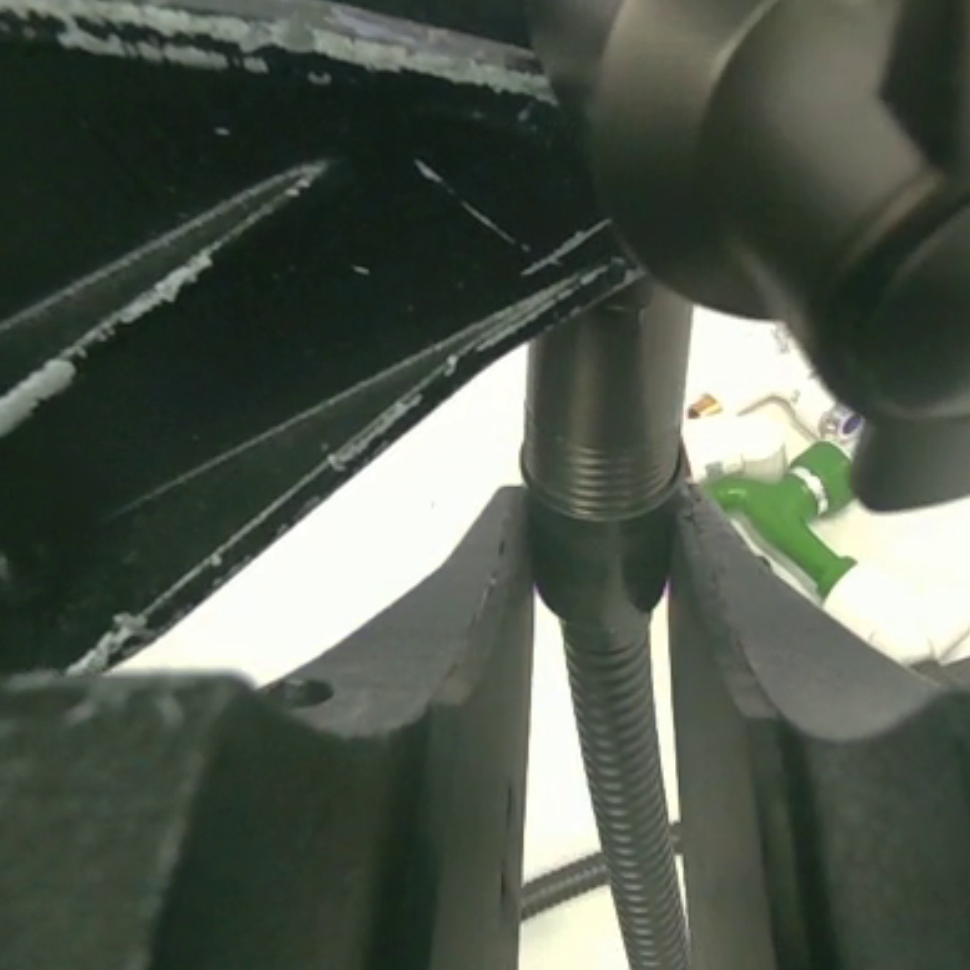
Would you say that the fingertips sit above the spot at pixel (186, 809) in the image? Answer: yes
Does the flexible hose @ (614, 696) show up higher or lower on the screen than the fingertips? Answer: lower
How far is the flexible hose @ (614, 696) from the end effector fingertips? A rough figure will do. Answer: 3 cm
